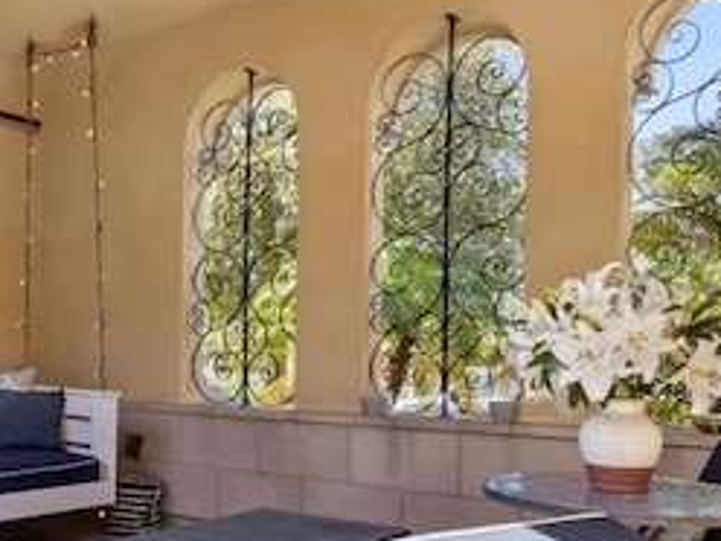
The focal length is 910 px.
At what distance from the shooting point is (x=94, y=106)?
5.88 metres

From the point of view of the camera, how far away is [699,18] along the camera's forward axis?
4.31m

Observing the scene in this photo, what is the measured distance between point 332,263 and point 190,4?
69.0 inches

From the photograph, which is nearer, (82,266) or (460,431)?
(460,431)

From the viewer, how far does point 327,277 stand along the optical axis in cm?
493

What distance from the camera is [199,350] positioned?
17.9 ft

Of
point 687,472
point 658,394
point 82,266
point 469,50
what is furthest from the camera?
point 82,266

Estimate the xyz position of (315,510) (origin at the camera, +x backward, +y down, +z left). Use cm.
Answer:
(-476, 127, 25)

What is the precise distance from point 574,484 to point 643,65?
6.93 feet

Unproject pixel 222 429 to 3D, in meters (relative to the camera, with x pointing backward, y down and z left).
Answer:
(-5.11, 0.91, 0.80)

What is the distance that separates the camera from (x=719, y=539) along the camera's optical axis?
10.8ft

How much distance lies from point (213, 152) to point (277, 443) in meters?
1.82

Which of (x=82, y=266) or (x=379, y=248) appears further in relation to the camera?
(x=82, y=266)

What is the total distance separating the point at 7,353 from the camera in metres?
5.77

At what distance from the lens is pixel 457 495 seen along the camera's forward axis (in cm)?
438

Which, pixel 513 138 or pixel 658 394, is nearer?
pixel 658 394

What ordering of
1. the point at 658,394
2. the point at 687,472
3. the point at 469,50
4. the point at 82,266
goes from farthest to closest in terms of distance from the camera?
1. the point at 82,266
2. the point at 469,50
3. the point at 687,472
4. the point at 658,394

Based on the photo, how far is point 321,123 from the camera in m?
5.04

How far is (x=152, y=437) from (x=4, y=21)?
2677 mm

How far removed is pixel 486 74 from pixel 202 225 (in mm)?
1875

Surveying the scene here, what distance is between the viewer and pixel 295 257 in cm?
514

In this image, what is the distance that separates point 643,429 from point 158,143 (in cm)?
369

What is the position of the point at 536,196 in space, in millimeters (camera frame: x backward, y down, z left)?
(-4410, -320, -757)
